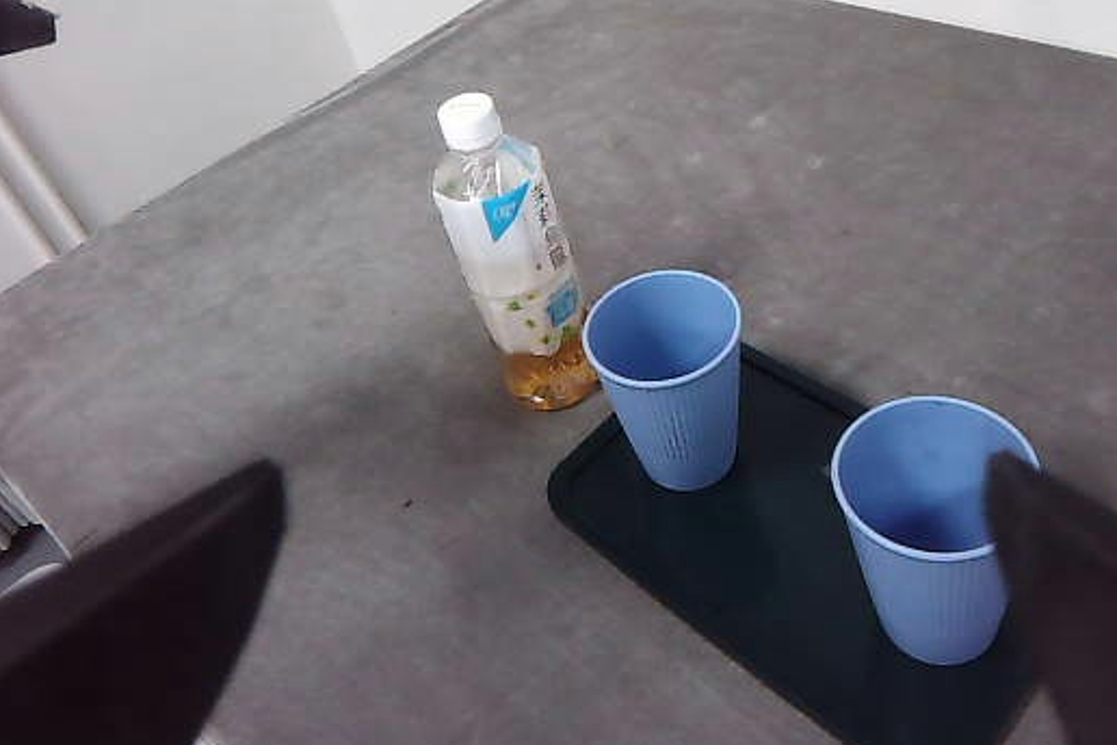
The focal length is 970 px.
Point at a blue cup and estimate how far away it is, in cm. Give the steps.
Pixel: (908, 471)
Edges: (894, 640), (949, 399)
Size in the image = sqrt((949 - 894)^2 + (640 - 399)^2) = 247 px
Real size: about 11.4 cm
Distance = focal length * real size / size in the image = 970 * 11.4 / 247 = 44.8 cm
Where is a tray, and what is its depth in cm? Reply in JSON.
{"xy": [750, 557], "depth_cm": 51.1}
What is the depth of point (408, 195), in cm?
82.6
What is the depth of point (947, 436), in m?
0.444
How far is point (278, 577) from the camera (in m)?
0.561
